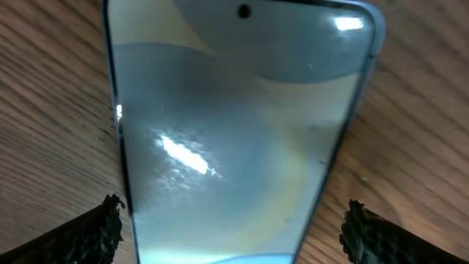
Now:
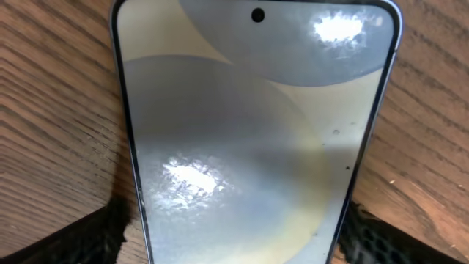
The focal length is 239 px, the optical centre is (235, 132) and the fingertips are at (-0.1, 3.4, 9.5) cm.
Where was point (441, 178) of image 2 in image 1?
[411, 179]
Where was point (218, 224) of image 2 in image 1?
[196, 203]
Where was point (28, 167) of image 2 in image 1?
[20, 139]
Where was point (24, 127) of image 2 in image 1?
[16, 101]
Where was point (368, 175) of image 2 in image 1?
[344, 172]
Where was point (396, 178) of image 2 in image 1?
[370, 176]
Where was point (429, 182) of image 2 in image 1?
[400, 182]
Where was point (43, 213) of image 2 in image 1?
[34, 183]
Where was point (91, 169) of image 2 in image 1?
[81, 145]
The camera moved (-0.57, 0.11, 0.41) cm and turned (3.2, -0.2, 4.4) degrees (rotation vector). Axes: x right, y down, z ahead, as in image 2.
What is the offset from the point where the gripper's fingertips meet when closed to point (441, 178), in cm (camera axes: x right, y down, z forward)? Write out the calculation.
Match in image 1: (411, 179)
Lens distortion: small
Corrected for the turn = (411, 179) rotated by (-3.2, 0.2, -4.4) degrees = (418, 179)
Disparity in x = 418 − 441 = -23 px
Pixels from centre = 418 − 235 = 183 px
Depth = (focal length × move right − pixels from centre × move ahead) ÷ disparity = (239 × (-0.57) − 183 × 0.41) ÷ (-23) = (-136.23 − 75.03) ÷ (-23) = -211.26 ÷ (-23) = 9.2 cm
Right of the camera = (x − centre x) × depth ÷ focal length = (441 − 235) × 9.2 ÷ 239 = 7.9 cm
Down from the camera = (y − centre y) × depth ÷ focal length = (178 − 132) × 9.2 ÷ 239 = 1.8 cm
From the fingertips = (right, down, depth) − fingertips = (7.9, 1.8, 9.2) − (-0.1, 3.4, 9.5) = (8.0, -1.6, -0.3) cm
If I closed now, would that point be between the fingertips? no
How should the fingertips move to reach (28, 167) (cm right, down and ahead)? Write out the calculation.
Match in image 1: (20, 139)
Lens distortion: small
Corrected for the turn = (20, 139) rotated by (-3.2, 0.2, -4.4) degrees = (22, 169)
Disparity in x = 22 − 28 = -6 px, too small to triangulate
Depth by eye ≈ 8.6 cm
Right of the camera ≈ -7.6 cm
Down from the camera ≈ 1.3 cm
From the fingertips = (right, down, depth) − fingertips = (-7.6, 1.3, 8.6) − (-0.1, 3.4, 9.5) = (-7.5, -2.1, -0.9) cm
If I closed now, would that point be between the fingertips? no
